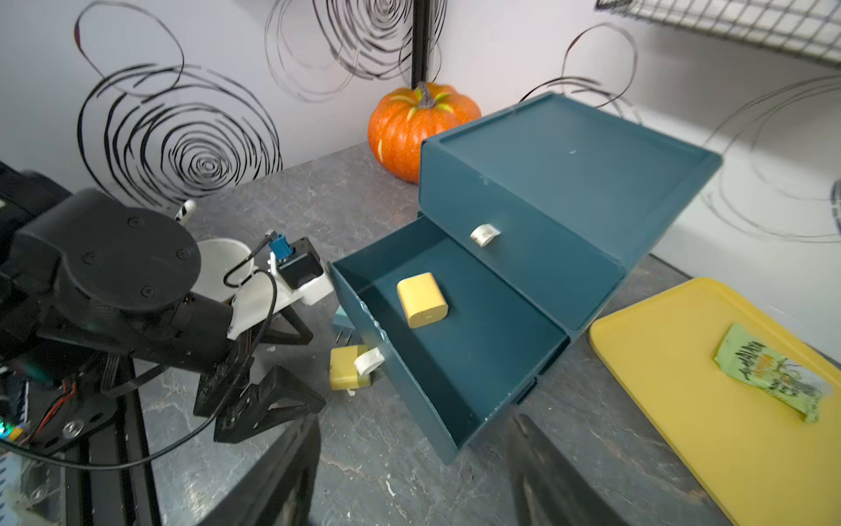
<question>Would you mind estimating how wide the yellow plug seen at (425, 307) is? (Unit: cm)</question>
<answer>It measures about 4.1 centimetres.</answer>
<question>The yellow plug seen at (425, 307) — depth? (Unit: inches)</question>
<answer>That's 11.5 inches.</answer>
